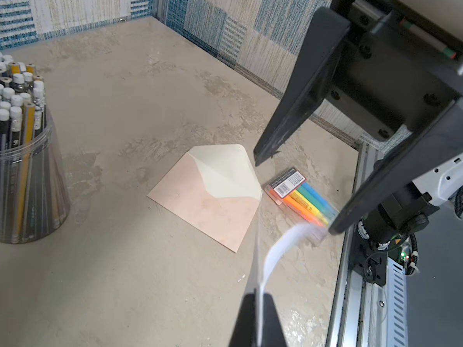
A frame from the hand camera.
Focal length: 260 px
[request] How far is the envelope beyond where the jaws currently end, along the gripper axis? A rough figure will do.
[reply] 320mm
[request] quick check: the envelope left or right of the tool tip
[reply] left
